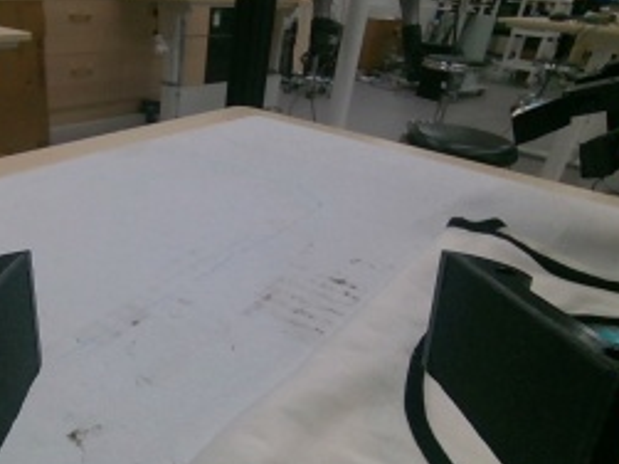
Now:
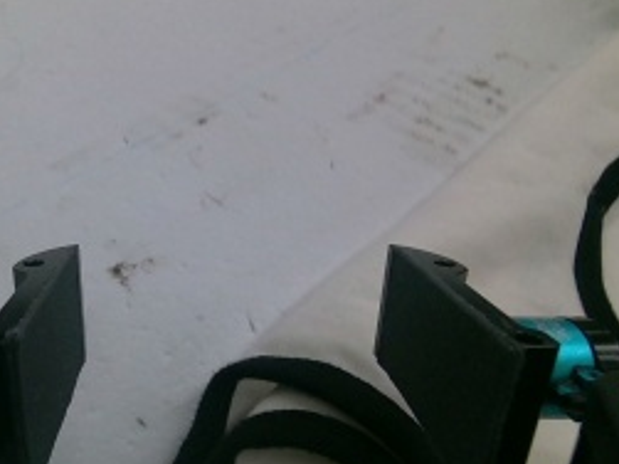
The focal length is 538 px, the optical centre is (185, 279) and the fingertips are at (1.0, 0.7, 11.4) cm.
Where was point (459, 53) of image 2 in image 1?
[324, 260]
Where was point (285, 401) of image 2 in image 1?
out of view
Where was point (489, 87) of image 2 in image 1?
[346, 284]
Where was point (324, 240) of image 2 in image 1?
[226, 401]
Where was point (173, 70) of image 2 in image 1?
[113, 286]
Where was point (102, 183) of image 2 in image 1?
[61, 373]
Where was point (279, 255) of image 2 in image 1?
[194, 414]
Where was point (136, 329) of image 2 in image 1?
out of view
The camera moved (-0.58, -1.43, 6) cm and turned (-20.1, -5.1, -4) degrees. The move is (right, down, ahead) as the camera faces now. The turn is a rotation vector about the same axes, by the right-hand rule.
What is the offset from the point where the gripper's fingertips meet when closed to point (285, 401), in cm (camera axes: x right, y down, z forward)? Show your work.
Same point in image 1: out of view, so can't triangulate
Estimated depth ≈ 10.5 cm
Right of the camera = (x - centre x) * depth / focal length = (285 - 185) * 10.5 / 538 = 2.0 cm
Down from the camera = (y - centre y) * depth / focal length = (401 - 279) * 10.5 / 538 = 2.4 cm
From the fingertips = (right, down, depth) - fingertips = (2.0, 2.4, 10.5) - (1.0, 0.7, 11.4) = (1.0, 1.7, -0.9) cm
Between the fingers? maybe
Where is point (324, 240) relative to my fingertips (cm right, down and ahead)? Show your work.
Same point in image 1: (226, 401)
Lens distortion: small
Without the rotation = (226, 401) rotated by (20.1, 5.1, 4) degrees = (272, 214)
Shift in x = 272 - 324 = -52 px
Pixels from centre = 272 - 185 = 87 px
Depth = (focal length * move right - pixels from centre * move ahead) / shift = (538 * (-0.58) - 87 * 6) / (-52) = (-312.04 - 522) / (-52) = -834.04 / (-52) = 16.0 cm
Right of the camera = (x - centre x) * depth / focal length = (324 - 185) * 16.0 / 538 = 4.1 cm
Down from the camera = (y - centre y) * depth / focal length = (240 - 279) * 16.0 / 538 = -1.2 cm
From the fingertips = (right, down, depth) - fingertips = (4.1, -1.2, 16.0) - (1.0, 0.7, 11.4) = (3.1, -1.9, 4.6) cm
Between the fingers? no
